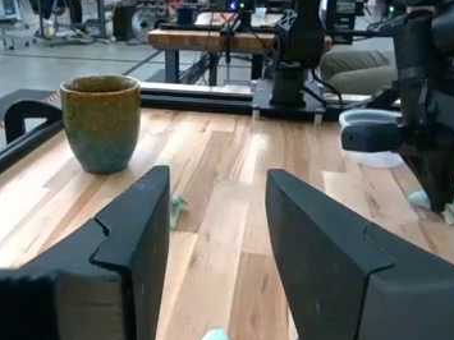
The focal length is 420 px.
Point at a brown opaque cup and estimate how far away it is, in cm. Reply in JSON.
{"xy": [99, 96], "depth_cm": 49.4}
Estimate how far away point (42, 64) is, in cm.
465.8
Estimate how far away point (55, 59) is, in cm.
485.4
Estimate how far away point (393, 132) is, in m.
0.424
